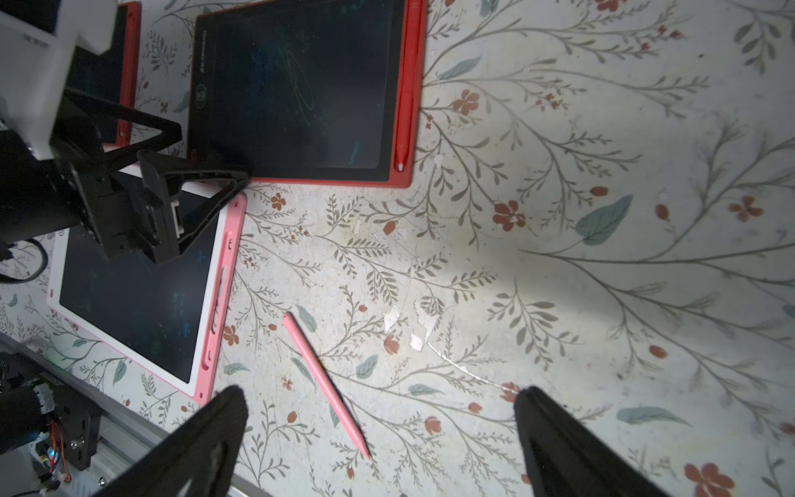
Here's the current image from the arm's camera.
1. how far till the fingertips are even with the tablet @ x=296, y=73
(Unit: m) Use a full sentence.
The tablet @ x=296, y=73 lies ahead of the gripper tips, along the gripper axis, by 0.199 metres.
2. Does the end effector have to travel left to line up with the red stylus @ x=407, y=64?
No.
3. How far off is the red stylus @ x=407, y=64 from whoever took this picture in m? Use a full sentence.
Along the camera's viewing axis, the red stylus @ x=407, y=64 is 0.196 metres out.
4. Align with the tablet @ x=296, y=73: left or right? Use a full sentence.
With the gripper as reference, the tablet @ x=296, y=73 sits to the left.
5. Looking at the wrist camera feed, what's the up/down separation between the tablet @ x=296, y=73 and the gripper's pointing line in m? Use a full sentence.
In gripper coordinates, the vertical delta from the gripper's pointing axis to the tablet @ x=296, y=73 is 0.102 metres up.
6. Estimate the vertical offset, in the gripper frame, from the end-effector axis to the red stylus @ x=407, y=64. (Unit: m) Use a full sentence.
For the arm to point straight at the red stylus @ x=407, y=64, its up/down shift in the gripper frame is 0.105 metres up.
